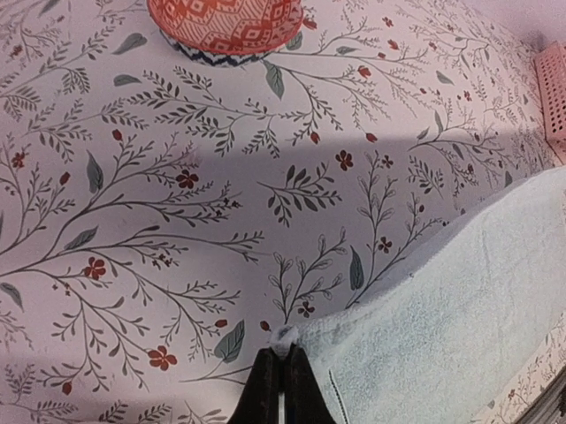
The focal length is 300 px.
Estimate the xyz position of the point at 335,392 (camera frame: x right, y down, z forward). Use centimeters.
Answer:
(4.5, 15.1, 21.3)

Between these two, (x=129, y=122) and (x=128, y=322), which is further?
(x=129, y=122)

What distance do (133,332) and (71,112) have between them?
16.9 cm

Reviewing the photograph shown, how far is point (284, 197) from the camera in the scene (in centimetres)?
22.4

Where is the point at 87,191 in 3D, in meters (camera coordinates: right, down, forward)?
(-0.135, -0.012, 0.182)

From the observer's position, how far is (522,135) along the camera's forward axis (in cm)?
36.4

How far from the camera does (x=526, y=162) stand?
353 mm

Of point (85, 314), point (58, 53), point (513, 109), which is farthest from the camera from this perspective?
point (513, 109)

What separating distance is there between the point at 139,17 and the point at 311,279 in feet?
0.889

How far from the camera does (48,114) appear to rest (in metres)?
0.179

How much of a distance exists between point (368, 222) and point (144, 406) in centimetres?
22.5

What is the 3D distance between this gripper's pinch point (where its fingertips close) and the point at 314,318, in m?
0.127

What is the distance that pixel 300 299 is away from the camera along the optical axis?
0.701 ft

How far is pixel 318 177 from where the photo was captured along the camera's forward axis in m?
0.236

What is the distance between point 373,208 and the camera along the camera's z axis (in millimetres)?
246

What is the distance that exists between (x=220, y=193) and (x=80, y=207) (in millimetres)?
103

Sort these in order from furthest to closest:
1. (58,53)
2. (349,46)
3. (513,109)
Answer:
(513,109) → (349,46) → (58,53)

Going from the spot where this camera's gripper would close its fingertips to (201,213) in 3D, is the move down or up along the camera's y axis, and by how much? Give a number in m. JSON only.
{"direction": "up", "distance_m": 0.048}

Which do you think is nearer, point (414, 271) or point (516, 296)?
point (414, 271)

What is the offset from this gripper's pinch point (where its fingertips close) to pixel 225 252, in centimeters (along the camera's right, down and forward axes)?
(-3.8, -2.1, 11.0)

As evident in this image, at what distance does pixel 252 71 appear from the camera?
236 millimetres

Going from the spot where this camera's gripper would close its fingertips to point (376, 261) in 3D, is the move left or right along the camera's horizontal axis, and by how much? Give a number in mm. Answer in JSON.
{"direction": "right", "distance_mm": 79}

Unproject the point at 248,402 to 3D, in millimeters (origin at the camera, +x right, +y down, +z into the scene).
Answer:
(-8, 47, 62)

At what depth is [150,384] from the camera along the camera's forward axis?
17.1cm

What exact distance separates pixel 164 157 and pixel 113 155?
0.038 meters

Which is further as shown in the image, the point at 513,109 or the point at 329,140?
the point at 513,109

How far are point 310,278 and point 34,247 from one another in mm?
205
